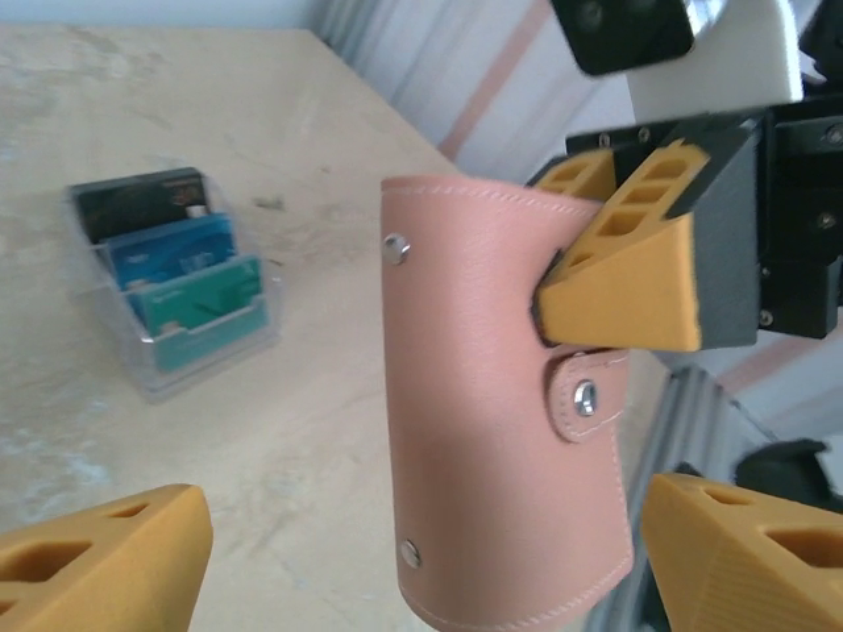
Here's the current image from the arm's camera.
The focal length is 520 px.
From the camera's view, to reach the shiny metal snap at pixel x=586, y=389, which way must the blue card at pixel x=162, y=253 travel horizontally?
Right.

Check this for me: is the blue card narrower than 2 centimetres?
No.

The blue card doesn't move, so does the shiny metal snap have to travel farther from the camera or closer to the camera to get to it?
Farther.

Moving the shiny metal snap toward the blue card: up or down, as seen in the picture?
Up.

